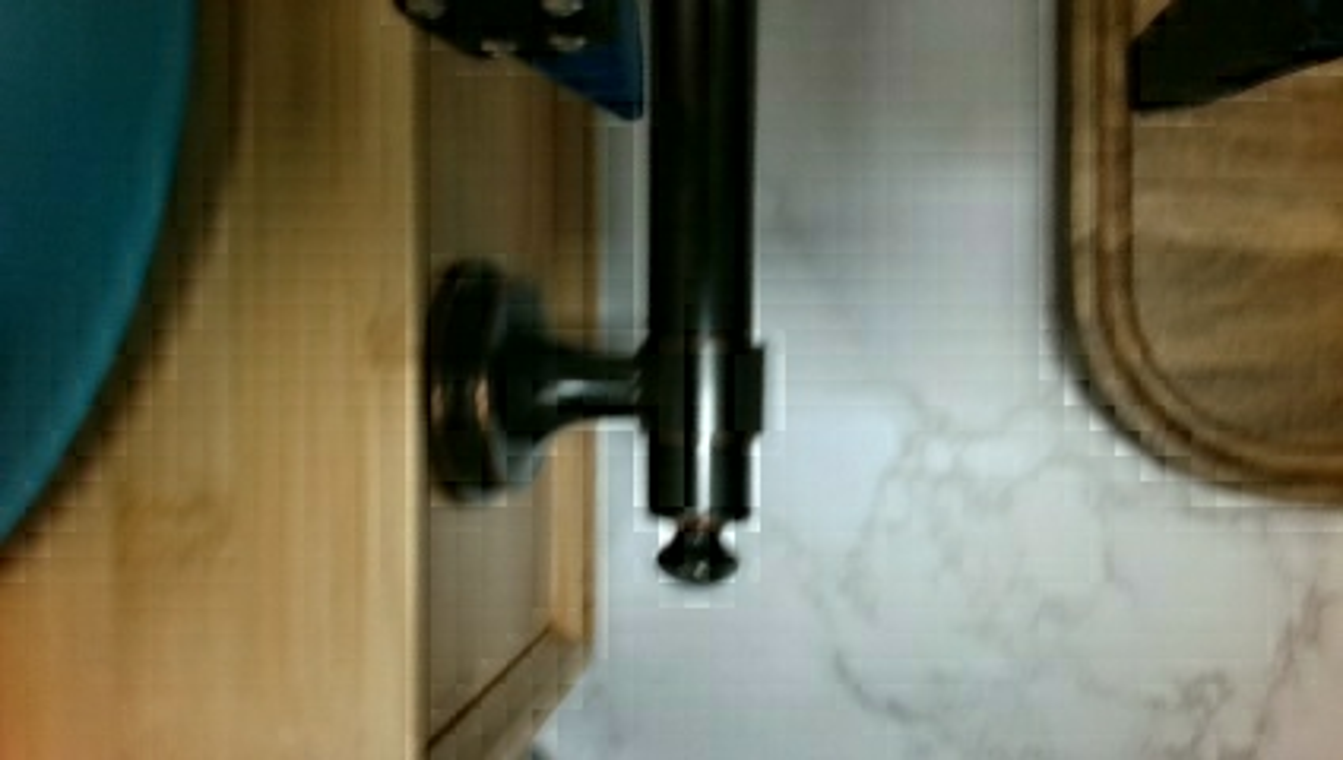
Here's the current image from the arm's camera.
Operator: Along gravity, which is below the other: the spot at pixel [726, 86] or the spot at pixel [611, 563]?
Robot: spot at pixel [611, 563]
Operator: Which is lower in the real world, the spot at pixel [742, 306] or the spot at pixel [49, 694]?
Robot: spot at pixel [742, 306]
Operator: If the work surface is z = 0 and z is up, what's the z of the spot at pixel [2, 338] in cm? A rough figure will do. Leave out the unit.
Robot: 15
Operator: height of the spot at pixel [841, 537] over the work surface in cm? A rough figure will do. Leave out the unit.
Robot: 0
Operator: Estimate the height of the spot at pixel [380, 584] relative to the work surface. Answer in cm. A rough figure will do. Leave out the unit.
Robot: 13
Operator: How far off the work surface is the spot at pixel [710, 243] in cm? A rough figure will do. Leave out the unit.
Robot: 9
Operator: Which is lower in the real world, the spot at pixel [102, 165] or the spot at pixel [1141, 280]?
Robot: spot at pixel [1141, 280]
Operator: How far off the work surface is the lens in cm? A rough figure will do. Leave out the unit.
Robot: 28
